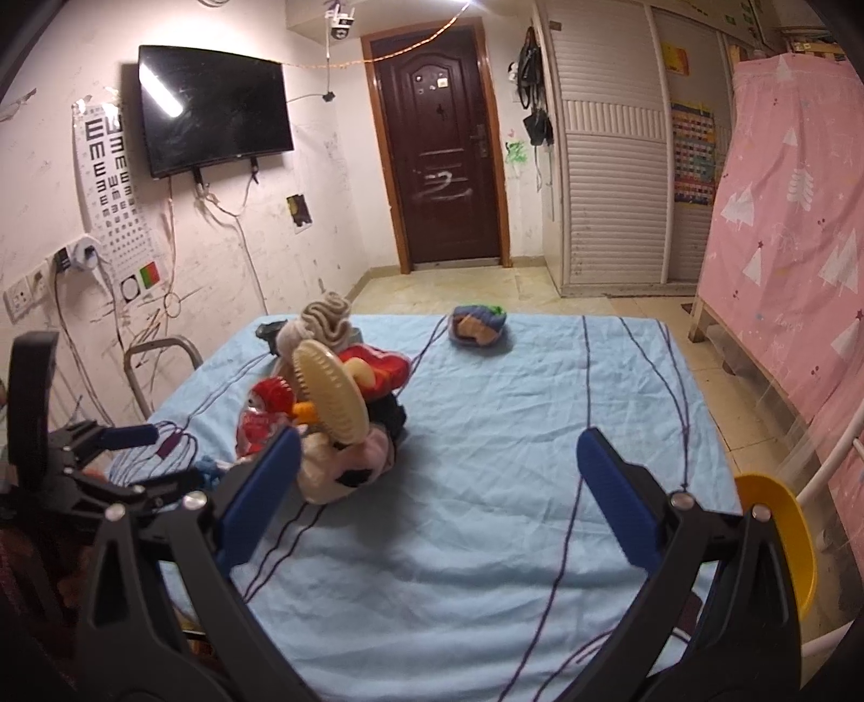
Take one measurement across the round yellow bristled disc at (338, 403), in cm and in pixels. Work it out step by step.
Actual span ≈ 5.9 cm
Opposite edges: (305, 340), (359, 442)
Span in the image = √((359 - 305)² + (442 - 340)²) = 115 px
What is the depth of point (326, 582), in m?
0.147
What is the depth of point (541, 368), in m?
0.294
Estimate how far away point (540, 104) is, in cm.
148.5
